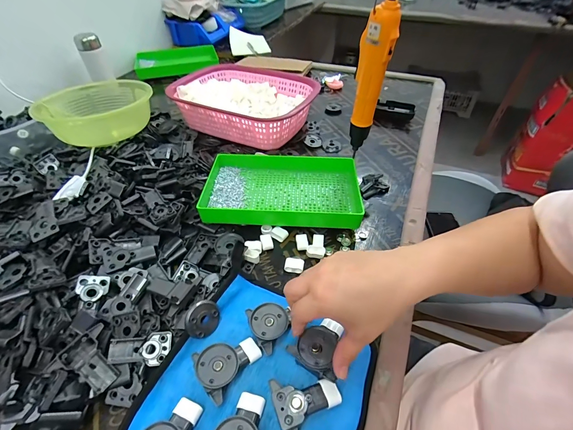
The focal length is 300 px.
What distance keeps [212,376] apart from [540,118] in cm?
164.7

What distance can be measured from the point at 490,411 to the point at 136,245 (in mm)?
415

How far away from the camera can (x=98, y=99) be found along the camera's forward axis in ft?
1.967

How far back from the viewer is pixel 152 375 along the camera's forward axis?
0.317m

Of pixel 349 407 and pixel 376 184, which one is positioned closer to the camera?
pixel 349 407

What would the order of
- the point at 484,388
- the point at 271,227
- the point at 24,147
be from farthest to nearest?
the point at 24,147 → the point at 271,227 → the point at 484,388

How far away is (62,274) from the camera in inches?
14.04

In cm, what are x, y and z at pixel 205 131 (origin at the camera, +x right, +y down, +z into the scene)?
(-17.7, -18.1, 65.3)

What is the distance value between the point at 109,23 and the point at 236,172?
1160 mm

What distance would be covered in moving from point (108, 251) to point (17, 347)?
0.128 m

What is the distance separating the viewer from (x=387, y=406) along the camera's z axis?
0.293 m

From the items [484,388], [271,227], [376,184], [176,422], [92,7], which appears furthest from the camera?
[92,7]

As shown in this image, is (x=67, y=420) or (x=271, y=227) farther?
(x=271, y=227)

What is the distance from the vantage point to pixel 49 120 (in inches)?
19.35

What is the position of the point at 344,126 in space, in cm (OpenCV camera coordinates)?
(13.1, -20.2, 68.4)

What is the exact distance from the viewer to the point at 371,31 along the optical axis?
1.202ft

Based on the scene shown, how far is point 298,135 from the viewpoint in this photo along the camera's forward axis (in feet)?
2.118

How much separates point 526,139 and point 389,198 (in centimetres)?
129.8

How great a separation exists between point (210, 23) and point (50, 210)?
910mm

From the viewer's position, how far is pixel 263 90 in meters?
0.715

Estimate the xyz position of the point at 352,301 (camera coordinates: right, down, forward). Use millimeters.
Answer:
(59, 77, 267)

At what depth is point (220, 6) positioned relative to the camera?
111.5cm

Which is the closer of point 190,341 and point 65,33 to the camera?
point 190,341
